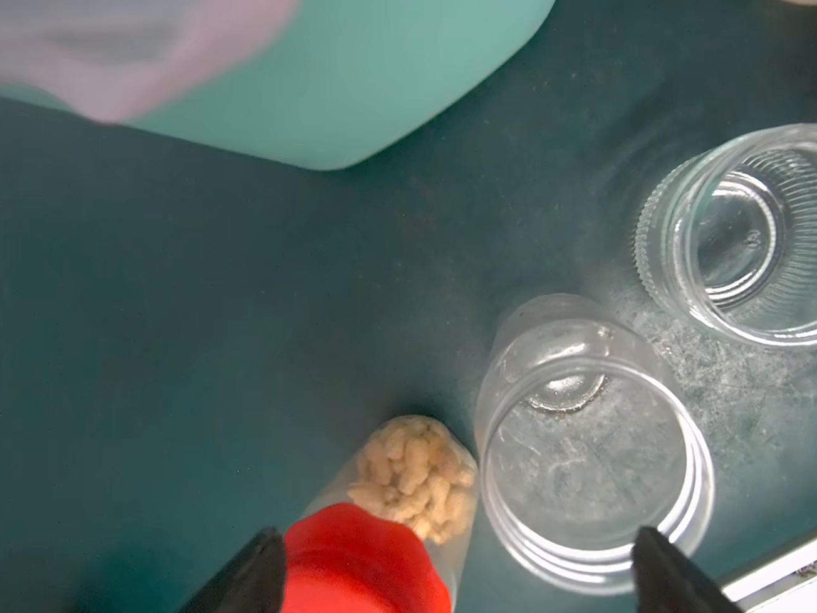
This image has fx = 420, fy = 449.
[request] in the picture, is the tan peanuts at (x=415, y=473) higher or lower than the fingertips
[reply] higher
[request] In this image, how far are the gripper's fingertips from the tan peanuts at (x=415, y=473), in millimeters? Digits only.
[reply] 108
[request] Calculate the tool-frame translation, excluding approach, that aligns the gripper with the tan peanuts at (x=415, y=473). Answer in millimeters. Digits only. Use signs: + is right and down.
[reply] (-20, 63)
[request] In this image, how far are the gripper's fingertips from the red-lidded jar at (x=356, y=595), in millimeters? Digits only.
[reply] 52
